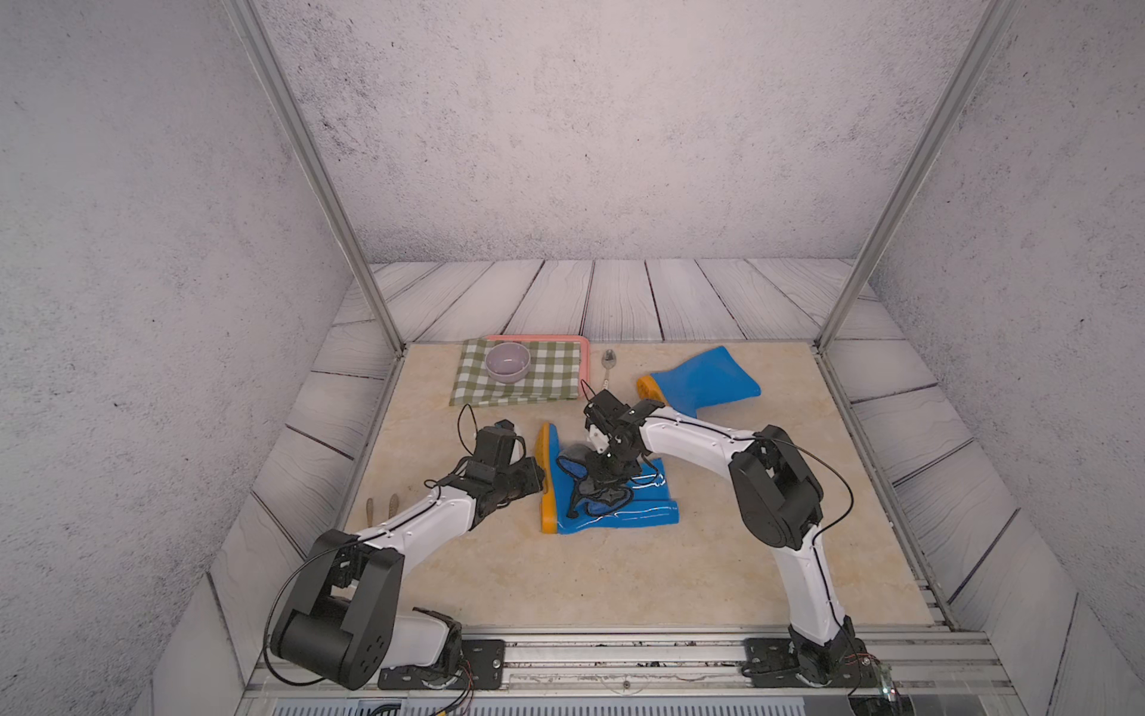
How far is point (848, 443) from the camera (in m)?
1.041
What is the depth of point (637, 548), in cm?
87.7
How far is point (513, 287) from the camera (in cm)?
113.4
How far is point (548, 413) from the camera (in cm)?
108.2
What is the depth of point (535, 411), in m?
1.088
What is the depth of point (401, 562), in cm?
45.1
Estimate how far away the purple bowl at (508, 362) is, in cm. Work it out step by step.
Actual size ~ 11.8 cm
Edge pixels: (485, 358), (530, 366)
Size in pixels = sqrt((530 - 485)**2 + (366 - 358)**2) = 46 px
Focal length ~ 450 px
Depth = focal length * actual size / size in pixels = 450 * 11.8 / 46 = 115.4 cm
